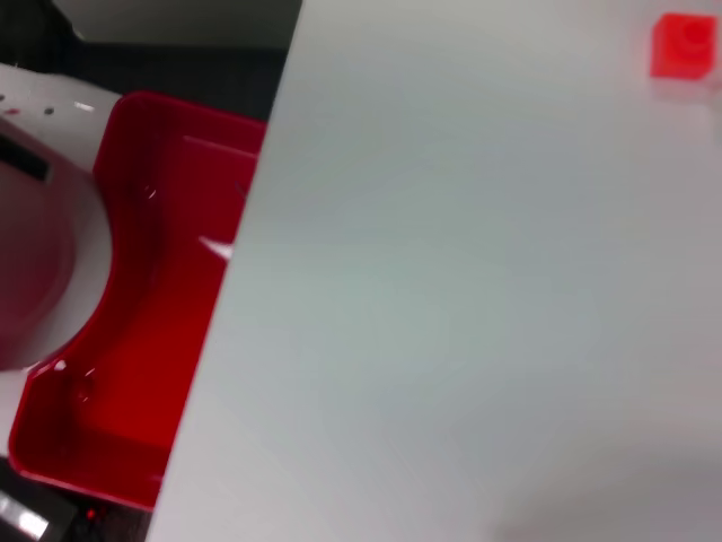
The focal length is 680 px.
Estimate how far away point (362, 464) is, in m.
0.196
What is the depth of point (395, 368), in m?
0.199
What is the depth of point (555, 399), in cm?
19.7
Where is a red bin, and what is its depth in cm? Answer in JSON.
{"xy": [146, 340], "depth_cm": 70.4}
